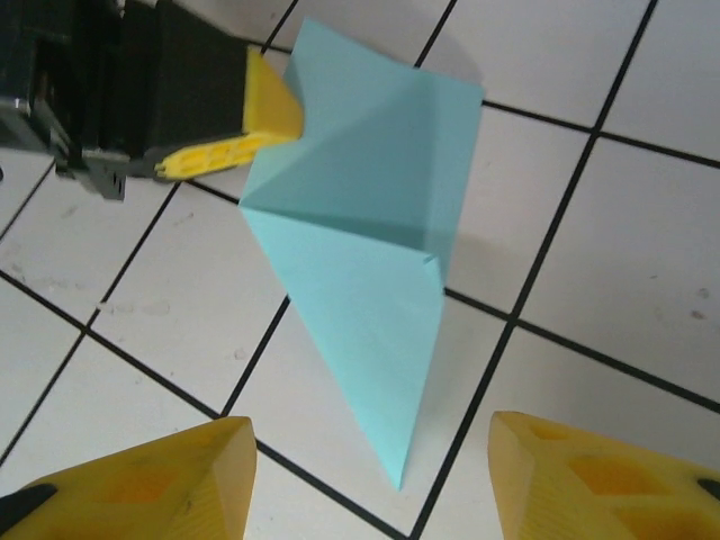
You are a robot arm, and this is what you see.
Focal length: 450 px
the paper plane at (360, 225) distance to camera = 8.3in
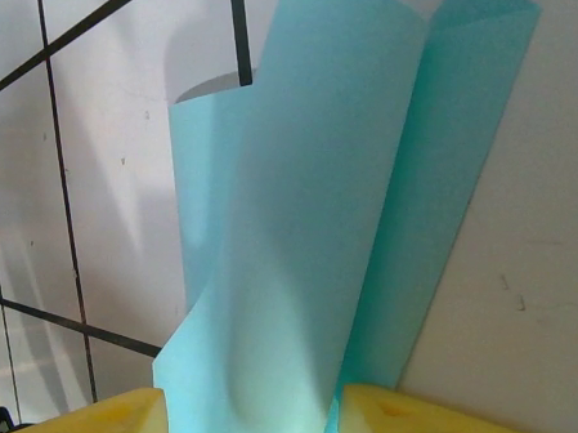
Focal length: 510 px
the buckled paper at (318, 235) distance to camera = 3.3in
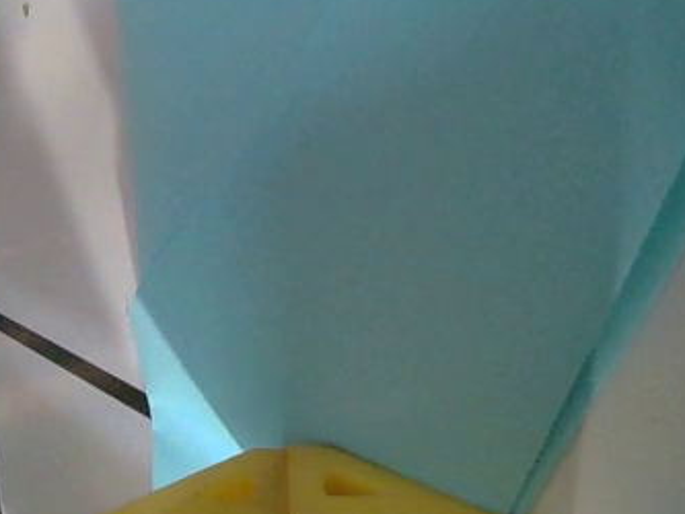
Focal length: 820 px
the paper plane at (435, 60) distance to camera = 2.7in
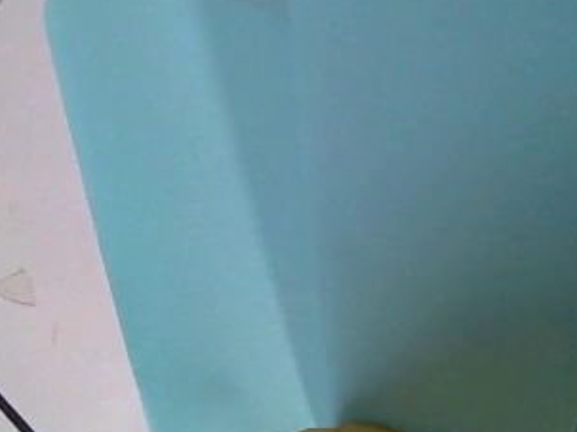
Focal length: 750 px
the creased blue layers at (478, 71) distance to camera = 2.8in
